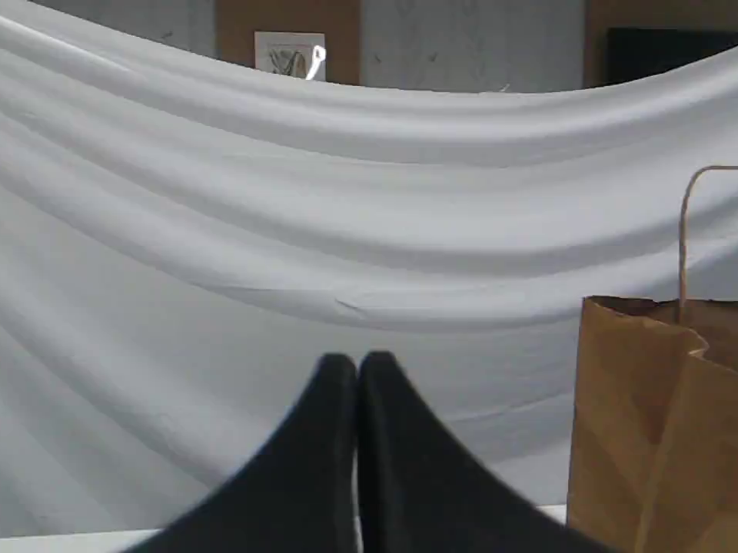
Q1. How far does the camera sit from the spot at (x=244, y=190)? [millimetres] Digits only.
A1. 1098

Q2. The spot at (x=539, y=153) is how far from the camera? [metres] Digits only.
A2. 1.137

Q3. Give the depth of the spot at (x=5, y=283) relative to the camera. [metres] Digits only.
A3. 1.093

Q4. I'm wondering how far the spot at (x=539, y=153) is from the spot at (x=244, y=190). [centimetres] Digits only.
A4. 48.4

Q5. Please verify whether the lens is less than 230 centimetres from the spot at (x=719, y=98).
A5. Yes.

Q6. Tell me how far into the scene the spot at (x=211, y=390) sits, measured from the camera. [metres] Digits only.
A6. 1.161

